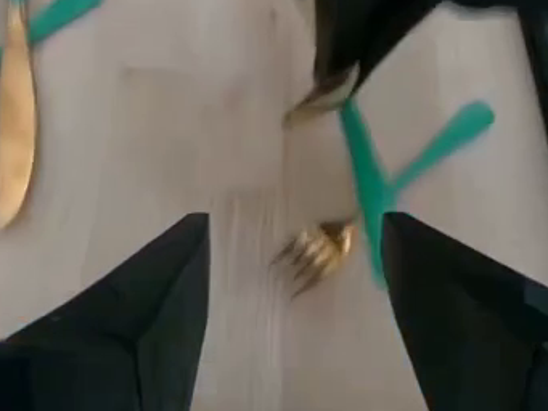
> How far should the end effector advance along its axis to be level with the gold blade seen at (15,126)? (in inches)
Looks like 6.0 inches.
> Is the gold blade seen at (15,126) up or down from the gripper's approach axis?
Shift down.
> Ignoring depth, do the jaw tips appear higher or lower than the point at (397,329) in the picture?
In the picture, the jaw tips appear higher than the point at (397,329).
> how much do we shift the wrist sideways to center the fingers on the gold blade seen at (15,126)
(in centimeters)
Roughly 12.7 centimeters left.
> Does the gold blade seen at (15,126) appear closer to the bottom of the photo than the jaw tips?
No.
